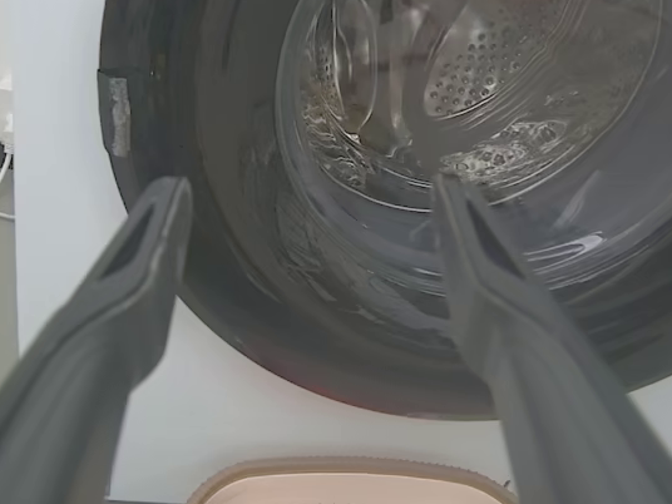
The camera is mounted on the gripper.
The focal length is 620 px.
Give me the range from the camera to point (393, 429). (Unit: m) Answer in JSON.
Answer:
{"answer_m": 0.573}
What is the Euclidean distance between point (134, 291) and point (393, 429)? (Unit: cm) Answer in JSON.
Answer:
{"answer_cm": 51.9}
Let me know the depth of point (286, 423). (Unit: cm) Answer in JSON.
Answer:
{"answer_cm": 55.8}
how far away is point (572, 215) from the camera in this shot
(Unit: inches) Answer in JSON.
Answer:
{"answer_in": 18.7}
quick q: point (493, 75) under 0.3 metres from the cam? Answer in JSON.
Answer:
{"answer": false}
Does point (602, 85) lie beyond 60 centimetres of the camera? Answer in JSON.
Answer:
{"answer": false}
